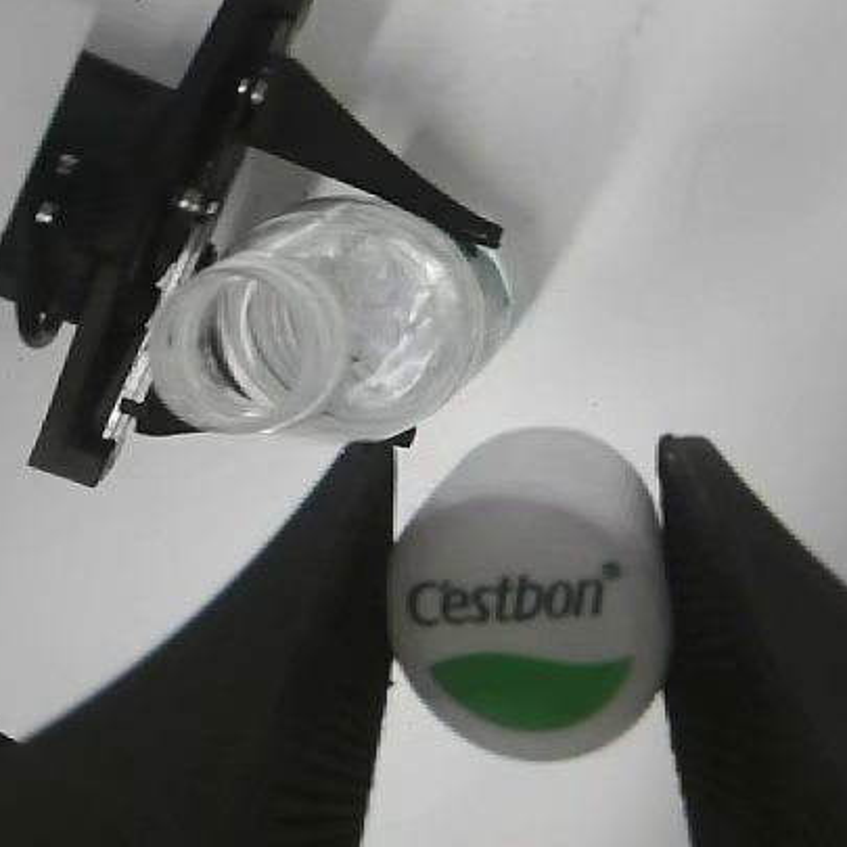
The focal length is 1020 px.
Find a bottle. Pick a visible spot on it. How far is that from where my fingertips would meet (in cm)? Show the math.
Where the fingertips would meet: pixel (530, 521), depth ≈ 12.1 cm
Bottle: pixel (528, 605), depth ≈ 10.2 cm
Ahead = object depth − fingertip depth = 10.2 − 12.1 = -1.9 cm
Right of the fingertips ≈ 0.0 cm
Down from the fingertips ≈ 0.4 cm
Straight-line distance = √(ahead² + right² + down²) = √((-1.9)² + 0.0² + 0.4²) = 1.9 cm
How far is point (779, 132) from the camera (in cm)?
32.6
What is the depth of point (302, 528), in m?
0.096
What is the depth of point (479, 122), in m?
0.336
